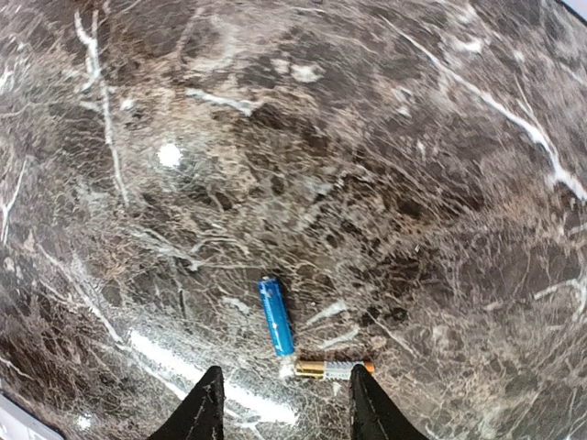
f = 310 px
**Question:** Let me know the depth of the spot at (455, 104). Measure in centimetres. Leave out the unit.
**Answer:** 15.2

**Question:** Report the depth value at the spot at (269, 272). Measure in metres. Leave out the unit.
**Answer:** 0.163

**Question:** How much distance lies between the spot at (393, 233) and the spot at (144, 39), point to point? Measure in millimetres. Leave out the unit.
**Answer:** 192

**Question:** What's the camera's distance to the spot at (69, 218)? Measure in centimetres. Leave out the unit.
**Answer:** 17.3

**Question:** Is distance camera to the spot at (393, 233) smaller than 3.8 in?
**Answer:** No.

